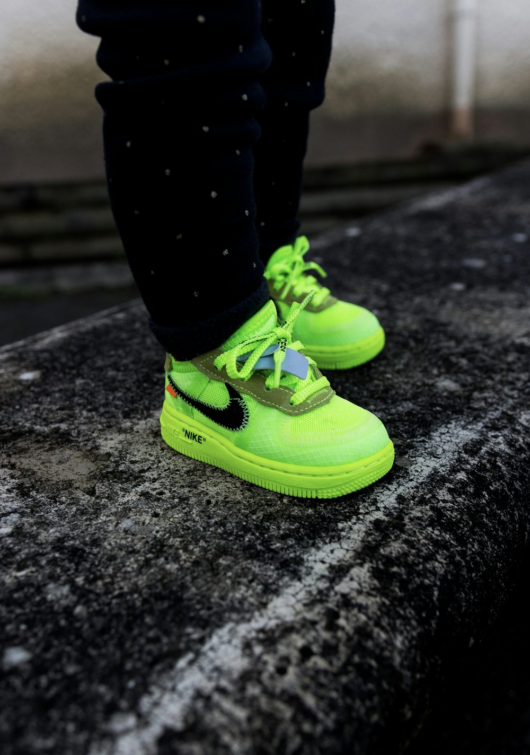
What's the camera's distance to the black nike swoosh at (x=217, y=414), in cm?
About 52.5 centimeters
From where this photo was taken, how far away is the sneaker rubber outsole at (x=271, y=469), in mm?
About 503 millimeters
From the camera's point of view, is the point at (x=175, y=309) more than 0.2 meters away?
Yes
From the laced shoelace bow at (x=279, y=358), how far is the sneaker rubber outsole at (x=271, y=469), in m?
About 0.066 meters
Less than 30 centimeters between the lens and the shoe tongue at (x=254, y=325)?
No
